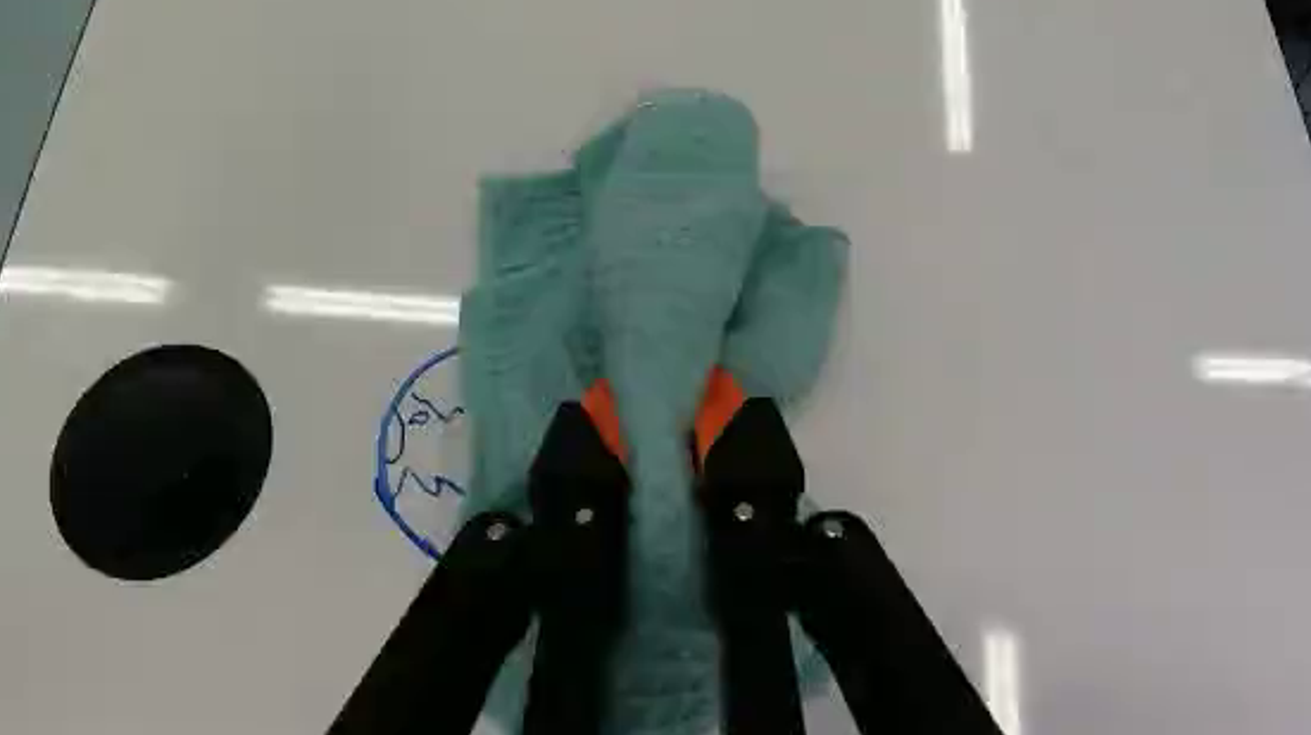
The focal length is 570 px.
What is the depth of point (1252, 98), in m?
0.265
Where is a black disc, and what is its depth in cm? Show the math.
Position in the image: (160, 460)
Opposite edges: (71, 550), (248, 373)
Span in the image = √((248 - 71)² + (550 - 373)²) = 250 px
Actual span ≈ 9.0 cm
Distance from the camera = focal length × actual span / span in the image = 570 × 9.0 / 250 = 20.5 cm
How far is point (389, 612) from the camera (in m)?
0.203
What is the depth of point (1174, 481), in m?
0.215
